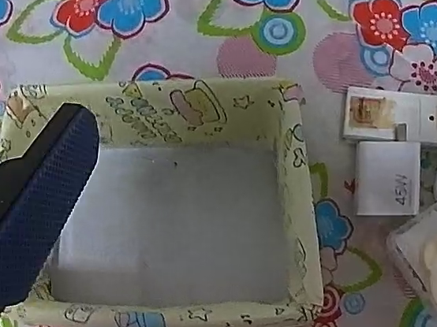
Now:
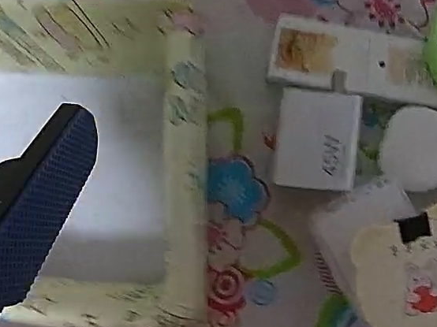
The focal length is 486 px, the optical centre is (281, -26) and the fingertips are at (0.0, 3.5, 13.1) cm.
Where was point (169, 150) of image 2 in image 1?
[293, 187]
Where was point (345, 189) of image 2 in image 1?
[414, 214]
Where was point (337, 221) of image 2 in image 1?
[408, 239]
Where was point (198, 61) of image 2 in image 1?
[303, 123]
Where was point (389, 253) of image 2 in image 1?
out of view
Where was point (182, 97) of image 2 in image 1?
[301, 148]
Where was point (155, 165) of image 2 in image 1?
[274, 207]
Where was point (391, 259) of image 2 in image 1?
out of view
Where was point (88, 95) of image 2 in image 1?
[199, 158]
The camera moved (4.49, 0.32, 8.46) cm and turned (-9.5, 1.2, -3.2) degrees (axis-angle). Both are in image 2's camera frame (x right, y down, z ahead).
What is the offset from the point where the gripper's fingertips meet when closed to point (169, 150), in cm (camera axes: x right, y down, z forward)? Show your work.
Match in image 1: (293, 187)
Lens distortion: too large to triangulate
Depth ~ 19.4 cm
Right of the camera ~ -4.7 cm
Down from the camera ~ 7.5 cm
Offset = (right, down, depth) - fingertips = (-4.7, 7.5, 19.4) - (0.0, 3.5, 13.1) = (-4.7, 4.0, 6.3) cm
Between the fingers? no
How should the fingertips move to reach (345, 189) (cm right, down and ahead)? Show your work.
Match in image 1: (414, 214)
Lens distortion: too large to triangulate
Depth ~ 25.4 cm
Right of the camera ~ 3.7 cm
Down from the camera ~ 12.2 cm
Offset = (right, down, depth) - fingertips = (3.7, 12.2, 25.4) - (0.0, 3.5, 13.1) = (3.7, 8.7, 12.3) cm
Between the fingers? no
